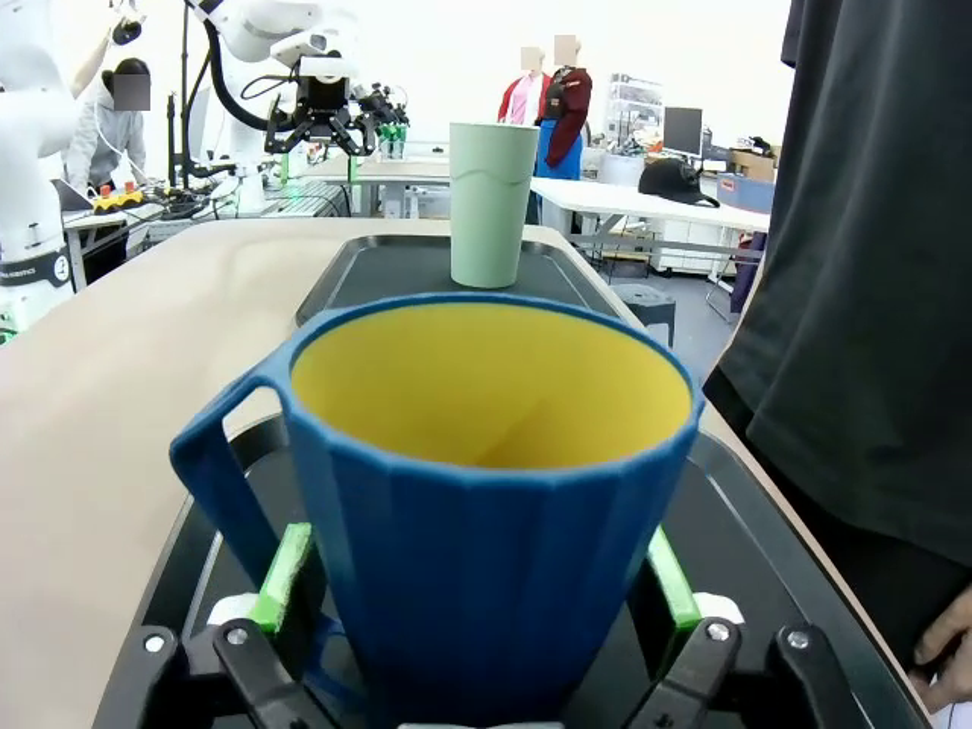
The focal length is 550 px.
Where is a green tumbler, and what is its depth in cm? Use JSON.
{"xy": [491, 155], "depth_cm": 46.8}
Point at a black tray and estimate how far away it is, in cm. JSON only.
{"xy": [375, 266], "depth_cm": 58.5}
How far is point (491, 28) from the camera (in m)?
3.749
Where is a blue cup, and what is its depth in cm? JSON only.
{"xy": [457, 489], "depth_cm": 7.3}
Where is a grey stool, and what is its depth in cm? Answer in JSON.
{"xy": [646, 296], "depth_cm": 213.9}
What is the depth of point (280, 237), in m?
0.705
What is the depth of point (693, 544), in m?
0.228
